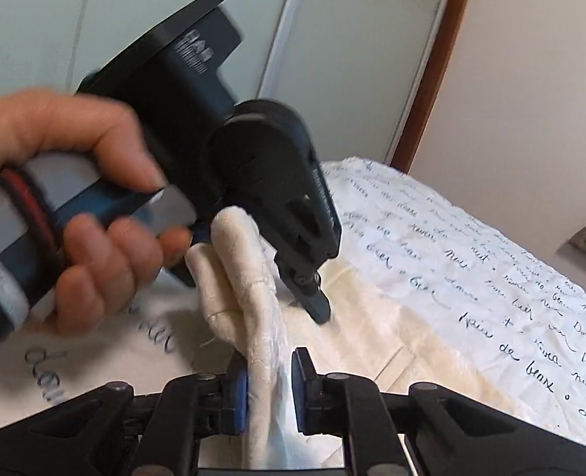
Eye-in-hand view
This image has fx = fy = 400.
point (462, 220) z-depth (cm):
66.3
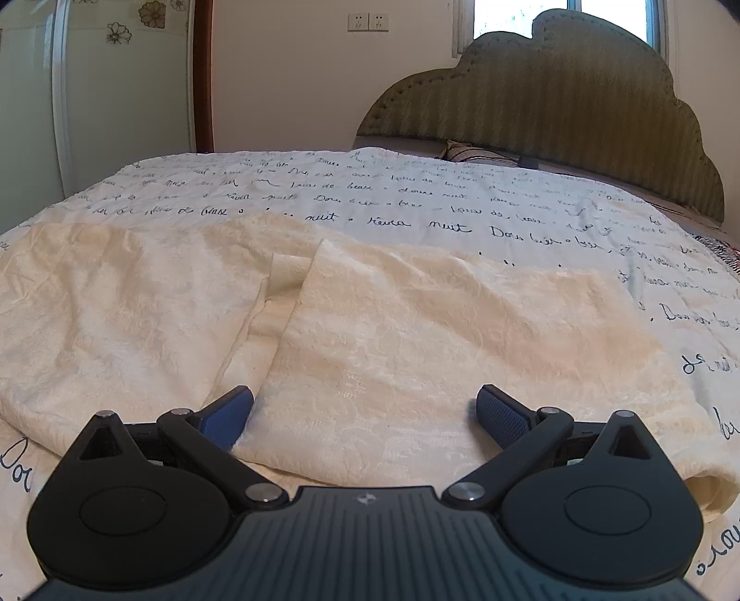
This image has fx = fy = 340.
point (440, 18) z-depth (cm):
103.1
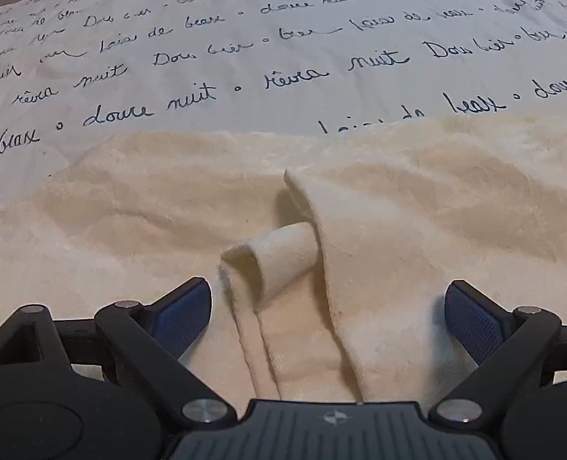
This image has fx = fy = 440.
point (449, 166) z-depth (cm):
17.8
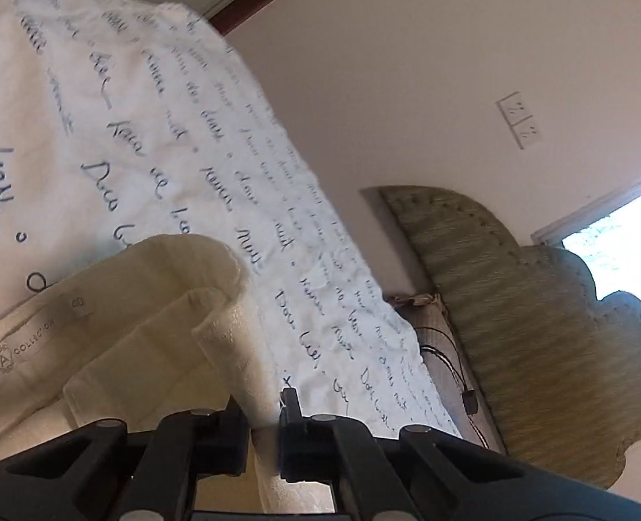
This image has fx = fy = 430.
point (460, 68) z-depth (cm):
121.3
